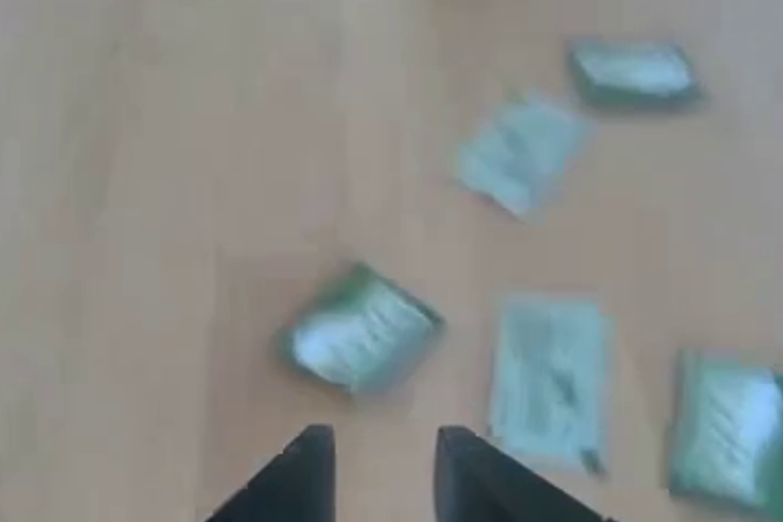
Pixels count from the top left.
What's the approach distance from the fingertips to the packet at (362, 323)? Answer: Approximately 13.0 cm.
